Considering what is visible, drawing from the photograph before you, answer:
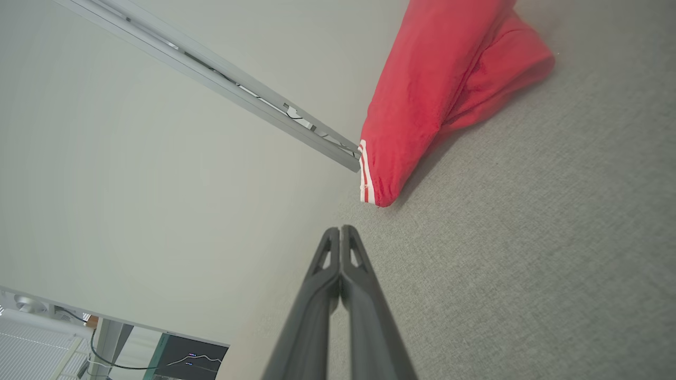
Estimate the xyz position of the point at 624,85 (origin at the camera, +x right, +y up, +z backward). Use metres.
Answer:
(0.152, 0.055, -0.129)

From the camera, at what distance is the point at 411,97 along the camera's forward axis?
235mm

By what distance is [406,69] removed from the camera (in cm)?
24.2

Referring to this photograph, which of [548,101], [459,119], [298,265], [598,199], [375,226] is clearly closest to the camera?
[598,199]

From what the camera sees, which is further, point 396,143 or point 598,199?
point 396,143

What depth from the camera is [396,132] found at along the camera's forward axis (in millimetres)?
241

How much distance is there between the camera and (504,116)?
193 mm

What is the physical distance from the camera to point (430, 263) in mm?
196

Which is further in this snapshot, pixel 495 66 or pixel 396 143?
pixel 396 143

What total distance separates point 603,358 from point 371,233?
7.71 inches

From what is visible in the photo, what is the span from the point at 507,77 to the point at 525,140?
48 mm

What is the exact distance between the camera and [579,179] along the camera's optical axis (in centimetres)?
13.4

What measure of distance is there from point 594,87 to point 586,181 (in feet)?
0.195

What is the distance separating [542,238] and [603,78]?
0.099 meters

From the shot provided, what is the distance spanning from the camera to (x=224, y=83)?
458 millimetres

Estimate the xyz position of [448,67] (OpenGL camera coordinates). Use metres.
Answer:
(0.088, 0.097, -0.204)

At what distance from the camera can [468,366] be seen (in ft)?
0.472

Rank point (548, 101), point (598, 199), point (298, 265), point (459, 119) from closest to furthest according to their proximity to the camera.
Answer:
point (598, 199), point (548, 101), point (459, 119), point (298, 265)

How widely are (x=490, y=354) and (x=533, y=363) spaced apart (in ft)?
0.070

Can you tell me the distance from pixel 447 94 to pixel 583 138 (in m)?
0.098

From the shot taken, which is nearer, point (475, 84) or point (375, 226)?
point (475, 84)

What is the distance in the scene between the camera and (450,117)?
0.223m

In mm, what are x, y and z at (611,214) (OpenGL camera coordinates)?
(128, -12, -116)
